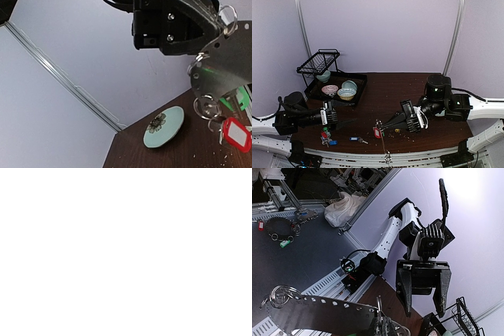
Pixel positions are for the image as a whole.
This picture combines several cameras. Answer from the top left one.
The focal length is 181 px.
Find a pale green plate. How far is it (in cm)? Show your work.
Location: (163, 126)
Opposite edges: (144, 144), (184, 110)
Size in pixels = √((184 − 144)² + (144 − 110)²) = 52 px
True size ≈ 19.9 cm
Depth = focal length × true size / size in pixels = 181 × 19.9 / 52 = 69.3 cm
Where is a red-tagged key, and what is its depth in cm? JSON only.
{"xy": [237, 133], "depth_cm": 14.5}
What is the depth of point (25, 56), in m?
0.83
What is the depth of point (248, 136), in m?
0.15
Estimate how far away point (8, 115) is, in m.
0.63
